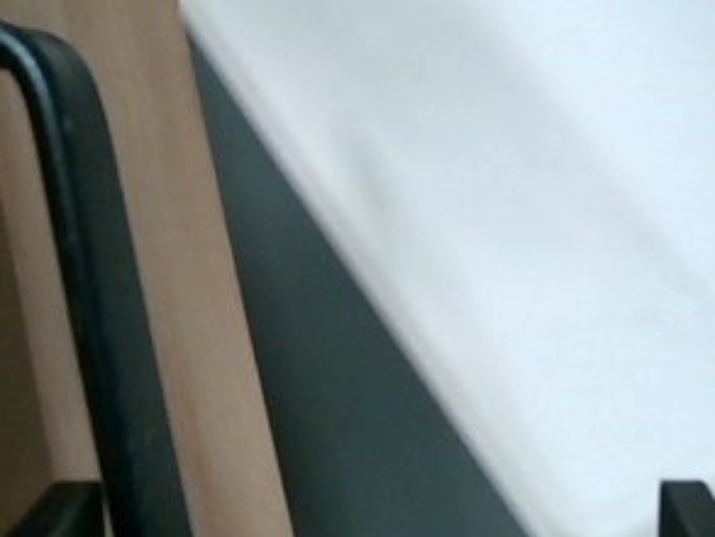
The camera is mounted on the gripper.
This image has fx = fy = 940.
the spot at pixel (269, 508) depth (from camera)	0.246 meters
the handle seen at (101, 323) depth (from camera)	0.156 meters
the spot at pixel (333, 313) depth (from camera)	0.437 meters
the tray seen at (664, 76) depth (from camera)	0.367 meters
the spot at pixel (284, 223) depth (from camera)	0.441 meters
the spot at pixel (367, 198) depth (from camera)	0.422 meters
